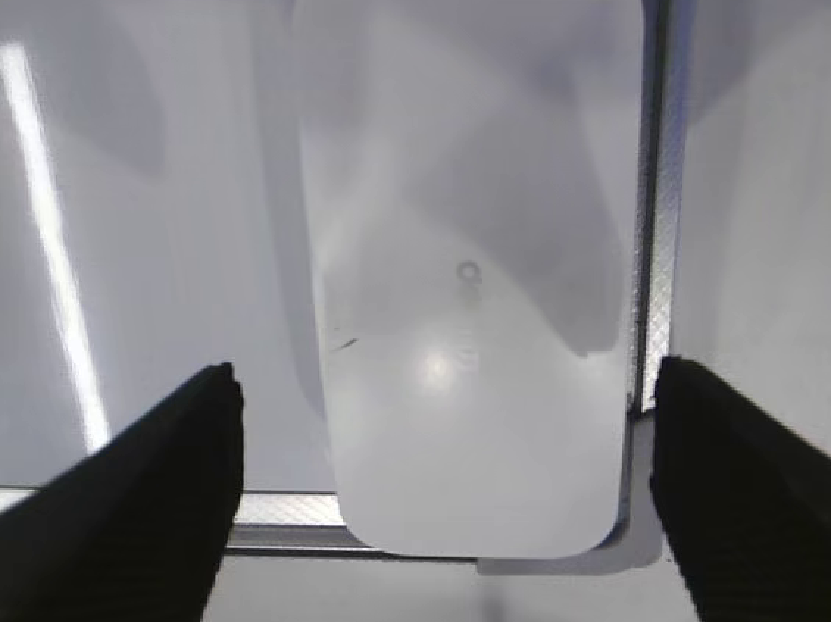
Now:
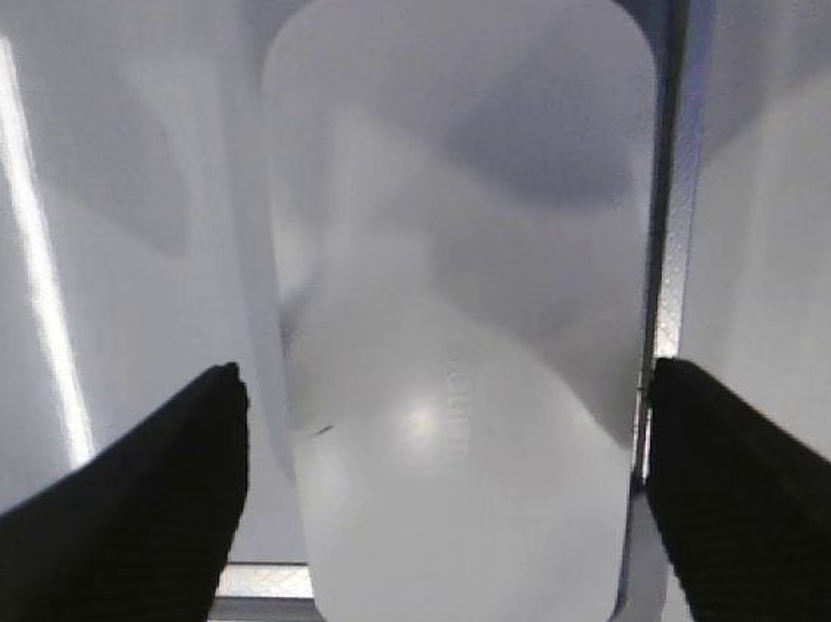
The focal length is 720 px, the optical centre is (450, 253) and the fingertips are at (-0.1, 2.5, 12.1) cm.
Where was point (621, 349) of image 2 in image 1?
[613, 292]
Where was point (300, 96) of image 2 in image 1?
[327, 33]
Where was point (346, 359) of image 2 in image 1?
[368, 276]
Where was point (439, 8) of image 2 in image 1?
out of view
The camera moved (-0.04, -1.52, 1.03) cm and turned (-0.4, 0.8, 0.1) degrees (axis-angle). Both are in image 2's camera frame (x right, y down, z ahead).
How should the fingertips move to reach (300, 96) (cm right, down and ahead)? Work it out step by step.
In image 1: (327, 33)
Lens distortion: small
Corrected for the turn = (327, 33) rotated by (0.4, -0.8, -0.1) degrees = (316, 27)
Parallax in y = 27 - 96 = -69 px
Pixels from centre = 27 - 253 = -226 px
Depth = (focal length * move down - pixels from centre * move ahead) / parallax = (720 * (-1.52) - (-226) * 1.03) / (-69) = (-1094.4 - (-232.78)) / (-69) = -861.62 / (-69) = 12.5 cm
Right of the camera = (x - centre x) * depth / focal length = (300 - 450) * 12.5 / 720 = -2.6 cm
Down from the camera = (y - centre y) * depth / focal length = (96 - 253) * 12.5 / 720 = -2.7 cm
Offset = (right, down, depth) - fingertips = (-2.6, -2.7, 12.5) - (-0.1, 2.5, 12.1) = (-2.5, -5.2, 0.4) cm
If I closed now, would that point be between the fingertips? no
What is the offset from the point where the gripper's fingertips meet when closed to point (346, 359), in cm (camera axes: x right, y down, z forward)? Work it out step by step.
In image 1: (368, 276)
Lens distortion: small
Corrected for the turn = (368, 276) rotated by (0.4, -0.8, -0.1) degrees = (358, 271)
Parallax in y = 271 - 359 = -88 px
Pixels from centre = 271 - 253 = 18 px
Depth = (focal length * move down - pixels from centre * move ahead) / parallax = (720 * (-1.52) - 18 * 1.03) / (-88) = (-1094.4 - 18.54) / (-88) = -1112.94 / (-88) = 12.6 cm
Right of the camera = (x - centre x) * depth / focal length = (346 - 450) * 12.6 / 720 = -1.8 cm
Down from the camera = (y - centre y) * depth / focal length = (359 - 253) * 12.6 / 720 = 1.9 cm
Offset = (right, down, depth) - fingertips = (-1.8, 1.9, 12.6) - (-0.1, 2.5, 12.1) = (-1.7, -0.6, 0.5) cm
If I closed now, would that point be between the fingertips? maybe
